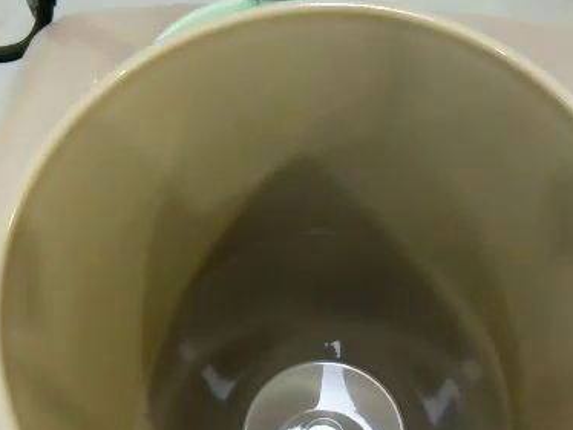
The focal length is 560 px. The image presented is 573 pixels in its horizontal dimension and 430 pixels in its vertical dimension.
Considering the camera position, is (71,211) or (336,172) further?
(336,172)

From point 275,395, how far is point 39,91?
415mm

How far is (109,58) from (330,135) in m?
0.422

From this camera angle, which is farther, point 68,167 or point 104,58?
point 104,58

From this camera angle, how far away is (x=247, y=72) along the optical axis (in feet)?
0.353

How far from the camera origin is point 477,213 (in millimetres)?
115

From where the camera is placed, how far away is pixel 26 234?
8.5 cm

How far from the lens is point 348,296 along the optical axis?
15.8cm

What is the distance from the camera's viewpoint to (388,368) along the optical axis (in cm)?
16.0

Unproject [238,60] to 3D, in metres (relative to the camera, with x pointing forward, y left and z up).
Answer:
(0.105, 0.010, 0.030)

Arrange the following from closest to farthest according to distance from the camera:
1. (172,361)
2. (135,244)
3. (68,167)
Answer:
(68,167)
(135,244)
(172,361)

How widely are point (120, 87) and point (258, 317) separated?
0.084 m

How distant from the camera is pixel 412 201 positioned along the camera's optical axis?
127mm

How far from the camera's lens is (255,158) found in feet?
0.407

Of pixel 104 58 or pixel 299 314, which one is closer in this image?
pixel 299 314

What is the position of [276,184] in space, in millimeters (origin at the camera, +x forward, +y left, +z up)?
(131, 2, 7)

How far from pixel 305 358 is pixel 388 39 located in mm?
103

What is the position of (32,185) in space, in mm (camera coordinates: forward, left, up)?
(86, 42, 5)

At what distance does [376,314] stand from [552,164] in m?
0.079

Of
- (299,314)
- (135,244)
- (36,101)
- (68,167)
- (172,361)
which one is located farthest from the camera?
(36,101)

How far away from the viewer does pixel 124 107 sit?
9.9cm

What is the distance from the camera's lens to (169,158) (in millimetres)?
113

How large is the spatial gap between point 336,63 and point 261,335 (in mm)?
87
